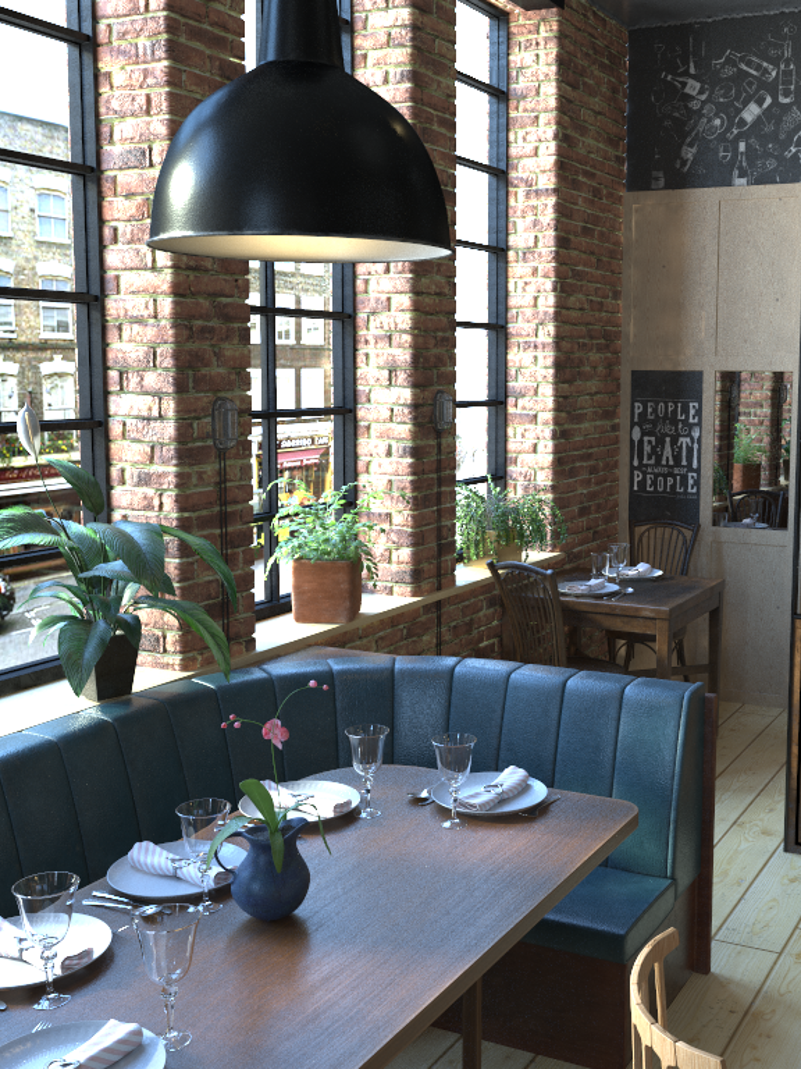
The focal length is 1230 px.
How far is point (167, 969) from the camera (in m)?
1.770
